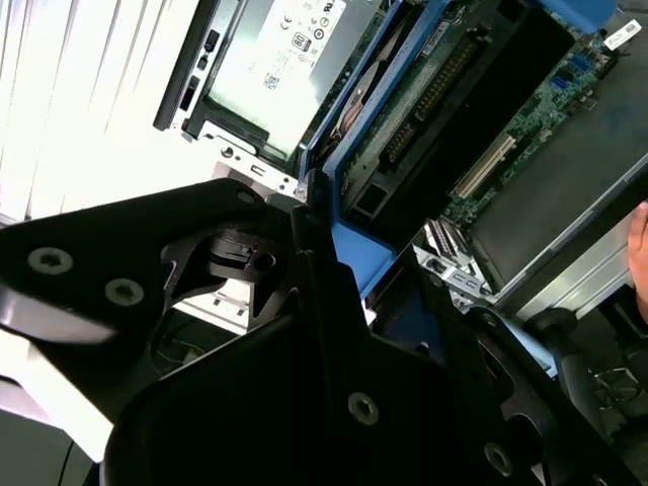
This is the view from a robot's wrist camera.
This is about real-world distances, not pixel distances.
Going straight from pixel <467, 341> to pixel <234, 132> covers 24.7 centimetres.
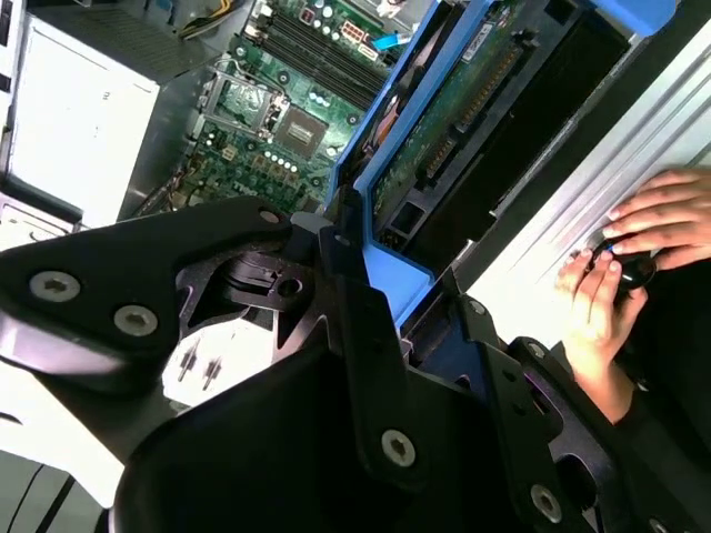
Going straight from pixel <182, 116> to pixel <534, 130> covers 33.3 centimetres.
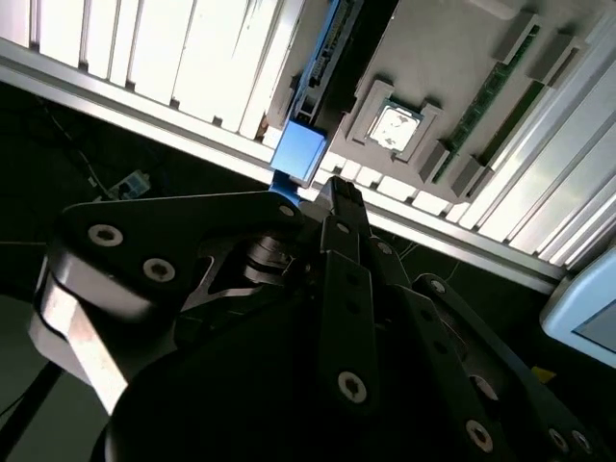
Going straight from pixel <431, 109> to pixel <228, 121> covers 17.6 centimetres.
